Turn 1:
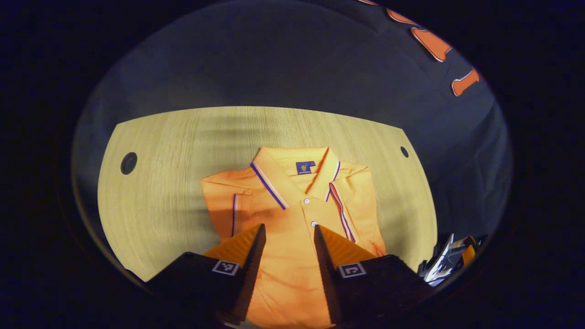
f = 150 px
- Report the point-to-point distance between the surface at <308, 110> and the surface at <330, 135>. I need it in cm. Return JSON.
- {"result_cm": 9.7}
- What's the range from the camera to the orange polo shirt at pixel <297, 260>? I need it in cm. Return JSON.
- {"result_cm": 19.9}
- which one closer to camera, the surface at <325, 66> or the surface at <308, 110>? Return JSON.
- {"result": "surface at <325, 66>"}
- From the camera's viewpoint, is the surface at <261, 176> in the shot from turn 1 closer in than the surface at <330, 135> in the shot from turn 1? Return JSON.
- {"result": true}
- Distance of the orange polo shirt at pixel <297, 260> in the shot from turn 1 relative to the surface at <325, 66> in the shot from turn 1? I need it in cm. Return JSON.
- {"result_cm": 39.9}
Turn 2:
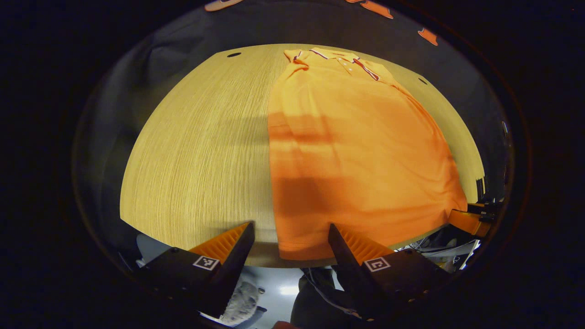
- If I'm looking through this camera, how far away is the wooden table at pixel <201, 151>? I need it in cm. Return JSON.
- {"result_cm": 18.4}
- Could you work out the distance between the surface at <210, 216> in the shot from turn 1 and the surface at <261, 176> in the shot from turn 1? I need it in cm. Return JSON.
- {"result_cm": 11.4}
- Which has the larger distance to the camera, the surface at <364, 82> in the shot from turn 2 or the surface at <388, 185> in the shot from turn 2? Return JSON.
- {"result": "surface at <364, 82> in the shot from turn 2"}
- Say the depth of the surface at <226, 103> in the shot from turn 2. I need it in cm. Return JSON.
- {"result_cm": 22.3}
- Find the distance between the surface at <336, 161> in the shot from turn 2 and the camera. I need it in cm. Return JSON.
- {"result_cm": 17.9}
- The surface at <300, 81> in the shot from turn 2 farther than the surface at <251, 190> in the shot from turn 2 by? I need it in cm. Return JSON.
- {"result_cm": 8.3}
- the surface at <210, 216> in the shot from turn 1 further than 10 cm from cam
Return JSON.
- {"result": true}
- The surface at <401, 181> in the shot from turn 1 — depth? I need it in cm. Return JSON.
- {"result_cm": 36.8}
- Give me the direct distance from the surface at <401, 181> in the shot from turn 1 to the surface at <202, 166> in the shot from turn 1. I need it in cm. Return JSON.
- {"result_cm": 52.9}
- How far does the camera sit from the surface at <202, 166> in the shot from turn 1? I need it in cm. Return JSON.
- {"result_cm": 22.2}
